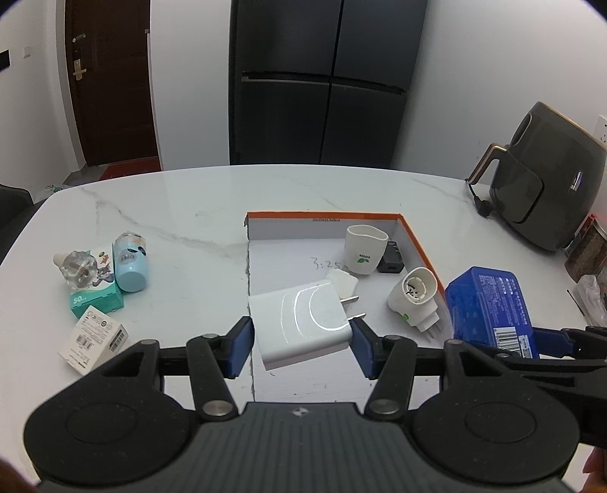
1. depth of point (518, 222)
(in cm)
48.0 centimetres
2. Which of point (290, 258) or point (147, 160) is the shorter distance from the camera?
Point (290, 258)
3. How far from point (290, 258) is point (203, 290)? (in cm)
12.3 centimetres
